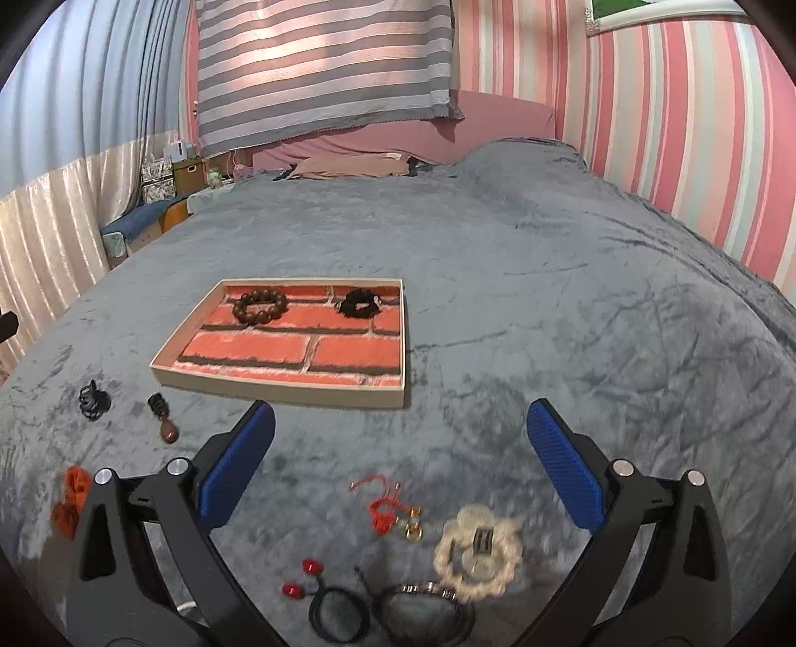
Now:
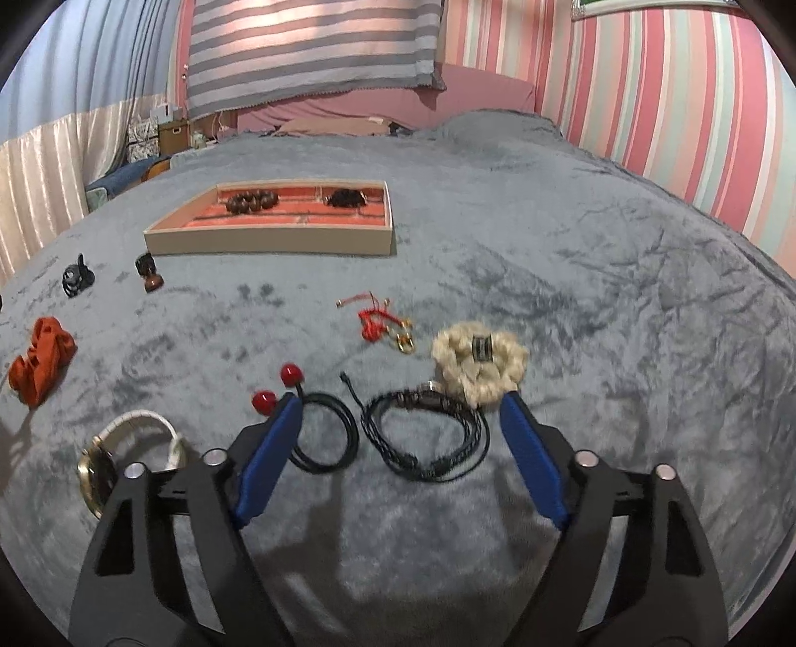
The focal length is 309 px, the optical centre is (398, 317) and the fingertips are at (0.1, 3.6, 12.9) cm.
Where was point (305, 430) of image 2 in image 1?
[326, 612]
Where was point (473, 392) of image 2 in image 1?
[465, 594]
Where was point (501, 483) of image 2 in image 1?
out of view
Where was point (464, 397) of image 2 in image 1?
[457, 596]
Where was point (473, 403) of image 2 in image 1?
[464, 601]
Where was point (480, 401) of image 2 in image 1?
[471, 599]
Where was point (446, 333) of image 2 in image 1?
[450, 532]
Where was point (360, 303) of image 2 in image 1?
[372, 486]
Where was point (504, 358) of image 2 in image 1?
[499, 561]
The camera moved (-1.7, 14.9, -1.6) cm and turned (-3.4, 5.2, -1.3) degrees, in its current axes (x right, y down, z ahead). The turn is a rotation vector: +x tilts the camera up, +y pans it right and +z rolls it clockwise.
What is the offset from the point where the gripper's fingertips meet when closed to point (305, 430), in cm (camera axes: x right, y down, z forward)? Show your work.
Match in image 1: (326, 612)
Lens distortion: too large to triangulate
Depth by eye ≈ 17.2 cm
Right of the camera ≈ -5.6 cm
Down from the camera ≈ 6.9 cm
Offset = (right, down, depth) - fingertips = (-5.6, 6.9, 17.2) - (0.1, 3.6, 12.9) = (-5.7, 3.3, 4.3) cm
Would the fingertips close on that exact spot? no
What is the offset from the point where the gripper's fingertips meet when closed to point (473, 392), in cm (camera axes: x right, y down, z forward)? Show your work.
Match in image 1: (465, 594)
Lens distortion: too large to triangulate
Depth by eye ≈ 18.6 cm
Right of the camera ≈ 4.8 cm
Down from the camera ≈ 4.8 cm
Offset = (right, down, depth) - fingertips = (4.8, 4.8, 18.6) - (0.1, 3.6, 12.9) = (4.7, 1.2, 5.7) cm
Would the fingertips close on that exact spot? no
